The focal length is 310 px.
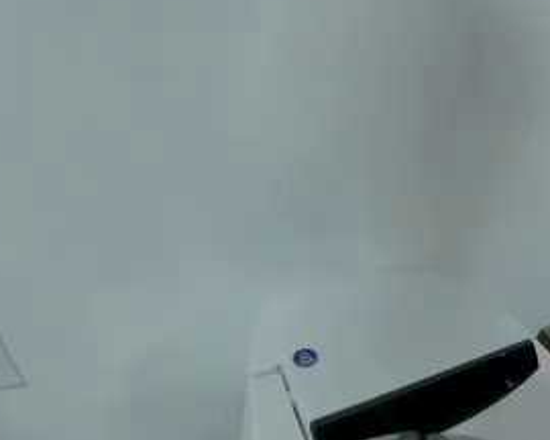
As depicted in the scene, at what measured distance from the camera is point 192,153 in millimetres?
327

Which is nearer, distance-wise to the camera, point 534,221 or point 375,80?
point 375,80

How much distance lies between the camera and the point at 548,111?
0.372 m

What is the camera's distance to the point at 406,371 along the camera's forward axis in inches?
9.16

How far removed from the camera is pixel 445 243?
442 millimetres

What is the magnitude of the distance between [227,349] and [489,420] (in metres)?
0.348

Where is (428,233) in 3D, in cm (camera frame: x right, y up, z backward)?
(22.5, -1.4, -42.6)

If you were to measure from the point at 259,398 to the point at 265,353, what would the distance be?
0.044 meters

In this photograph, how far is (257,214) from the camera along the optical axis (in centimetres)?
36.5

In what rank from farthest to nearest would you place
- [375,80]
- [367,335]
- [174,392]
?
1. [174,392]
2. [375,80]
3. [367,335]

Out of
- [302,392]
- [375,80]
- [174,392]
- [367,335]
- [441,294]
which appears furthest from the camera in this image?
[174,392]

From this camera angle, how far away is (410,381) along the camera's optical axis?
0.729 feet

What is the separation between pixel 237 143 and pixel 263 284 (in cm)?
17.0

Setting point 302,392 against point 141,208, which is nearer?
point 302,392

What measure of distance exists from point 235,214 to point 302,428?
0.748ft

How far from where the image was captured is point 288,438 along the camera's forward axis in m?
0.204

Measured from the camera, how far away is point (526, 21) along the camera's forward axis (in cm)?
30.7

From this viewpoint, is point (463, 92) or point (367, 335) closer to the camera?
point (367, 335)

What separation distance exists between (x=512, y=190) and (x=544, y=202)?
0.128 meters

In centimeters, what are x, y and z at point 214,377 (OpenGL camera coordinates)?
(-10.1, -22.2, -44.3)

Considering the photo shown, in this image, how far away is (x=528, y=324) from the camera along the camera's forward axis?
65.9 centimetres

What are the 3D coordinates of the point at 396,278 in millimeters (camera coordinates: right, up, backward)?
(166, -80, -410)

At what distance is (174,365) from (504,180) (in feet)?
1.884
